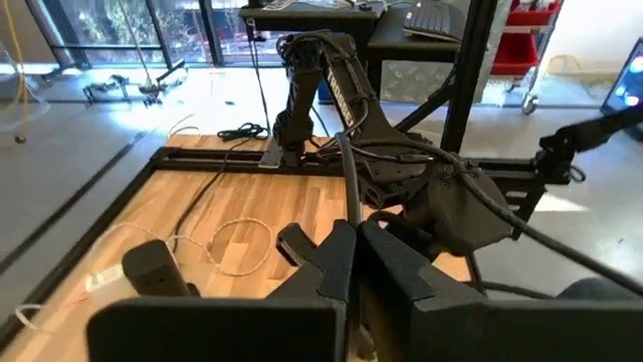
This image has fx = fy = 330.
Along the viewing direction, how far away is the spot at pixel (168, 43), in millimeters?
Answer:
It's about 3390 mm away.
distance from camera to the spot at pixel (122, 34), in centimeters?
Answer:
About 333.6 cm.
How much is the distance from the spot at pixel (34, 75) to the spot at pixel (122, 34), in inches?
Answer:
It's about 39.9 in.
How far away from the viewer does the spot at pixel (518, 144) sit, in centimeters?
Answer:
Estimated at 252.4 cm.
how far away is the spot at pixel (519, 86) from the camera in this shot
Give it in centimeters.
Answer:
The depth is 340.0 cm.
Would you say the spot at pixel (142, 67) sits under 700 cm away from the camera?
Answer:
yes
